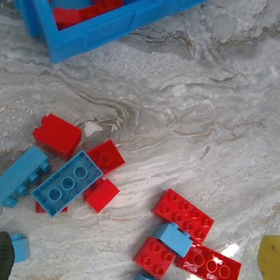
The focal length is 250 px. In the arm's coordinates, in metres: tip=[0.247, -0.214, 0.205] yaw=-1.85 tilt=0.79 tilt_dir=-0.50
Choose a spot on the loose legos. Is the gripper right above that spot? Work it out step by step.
Loose legos: at (67, 182)
Spot straight below the gripper: (95, 241)
Offset right in the image ~ -0.033 m
Offset up in the image ~ 0.056 m
Image right, in the arm's axes = (cos(yaw), sin(yaw)) = (cos(-1.85), sin(-1.85)) = (-0.276, -0.961)
Image up, in the arm's axes = (-sin(yaw), cos(yaw)) = (0.961, -0.276)
Move = offset right * image right + offset up * image up = -0.033 * (-0.276, -0.961) + 0.056 * (0.961, -0.276) = (0.063, 0.016) m
Goal = tip + move = (0.247, -0.214) + (0.063, 0.016) = (0.310, -0.198) m
Length of the move = sqrt(0.063**2 + 0.016**2) = 0.065 m
Lined up (within 0.02 m)? 0.065 >= 0.02, so no
